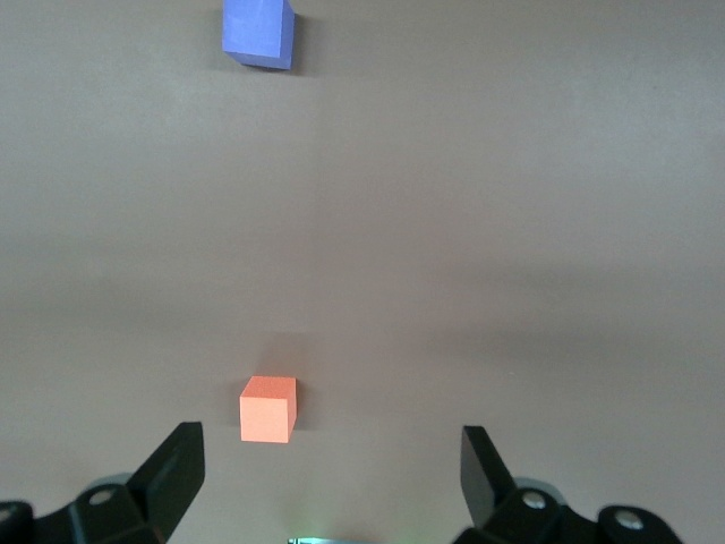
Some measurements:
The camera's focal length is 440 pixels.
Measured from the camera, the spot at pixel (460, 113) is 51.3 centimeters away.
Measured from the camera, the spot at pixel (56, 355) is 60.0 centimeters away.
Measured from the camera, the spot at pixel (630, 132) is 51.4 centimeters away.
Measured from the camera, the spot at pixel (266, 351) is 59.4 centimeters away.
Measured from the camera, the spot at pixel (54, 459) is 64.3 centimeters away.
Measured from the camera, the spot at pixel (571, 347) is 58.4 centimeters away.
